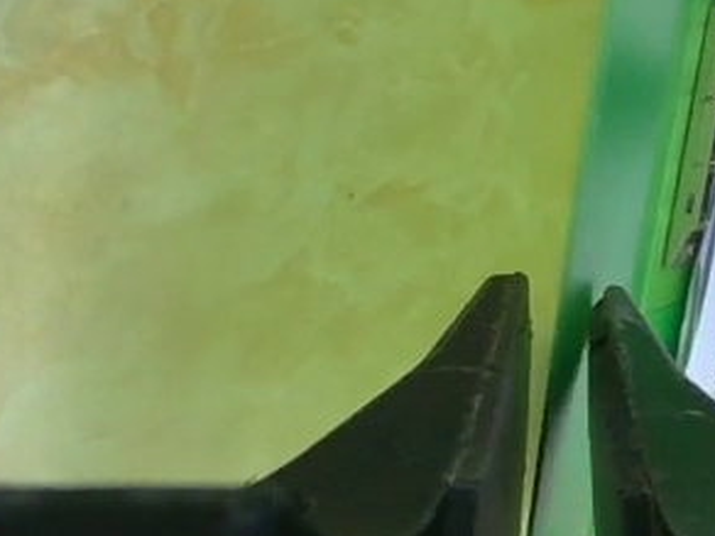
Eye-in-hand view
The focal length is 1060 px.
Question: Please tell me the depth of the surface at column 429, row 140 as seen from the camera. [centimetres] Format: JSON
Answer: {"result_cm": 28.1}

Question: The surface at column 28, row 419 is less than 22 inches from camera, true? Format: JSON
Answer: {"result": true}

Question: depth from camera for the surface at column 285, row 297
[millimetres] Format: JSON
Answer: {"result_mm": 271}

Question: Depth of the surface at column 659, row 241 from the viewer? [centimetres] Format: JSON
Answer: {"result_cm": 36.6}

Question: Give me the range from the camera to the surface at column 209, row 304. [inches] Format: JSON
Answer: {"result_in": 10.1}

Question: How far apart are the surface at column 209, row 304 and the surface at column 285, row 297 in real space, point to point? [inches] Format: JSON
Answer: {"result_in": 0.8}

